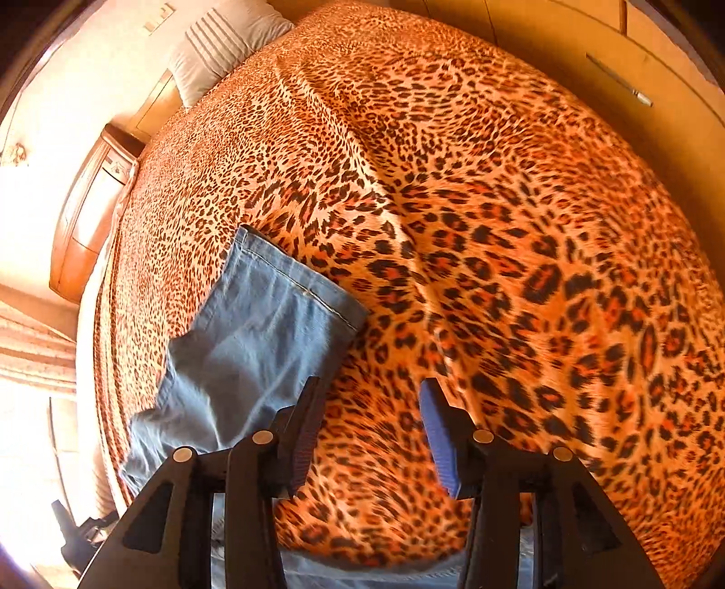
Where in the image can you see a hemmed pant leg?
[272, 316]

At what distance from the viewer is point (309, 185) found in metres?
0.245

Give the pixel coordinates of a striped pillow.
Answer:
(223, 35)

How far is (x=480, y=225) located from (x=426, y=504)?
173 millimetres

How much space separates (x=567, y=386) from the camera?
0.387 ft

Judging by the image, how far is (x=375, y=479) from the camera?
0.479 feet

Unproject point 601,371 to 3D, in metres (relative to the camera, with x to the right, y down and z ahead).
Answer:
(0.129, 0.035, 0.111)

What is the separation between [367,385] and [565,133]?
245 millimetres

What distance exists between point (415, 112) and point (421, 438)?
27.5 cm

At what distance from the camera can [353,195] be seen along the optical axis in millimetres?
210

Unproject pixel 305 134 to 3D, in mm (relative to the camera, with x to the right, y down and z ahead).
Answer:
(-74, -204, 276)

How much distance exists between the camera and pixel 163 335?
1.015ft

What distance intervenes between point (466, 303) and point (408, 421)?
0.244 feet

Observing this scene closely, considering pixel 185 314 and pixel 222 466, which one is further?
pixel 185 314

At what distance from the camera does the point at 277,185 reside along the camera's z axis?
268 millimetres

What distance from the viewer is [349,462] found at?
155 mm

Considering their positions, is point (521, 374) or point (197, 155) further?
point (197, 155)

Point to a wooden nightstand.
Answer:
(90,213)

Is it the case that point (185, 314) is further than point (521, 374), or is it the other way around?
point (185, 314)

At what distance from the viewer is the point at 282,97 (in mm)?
338
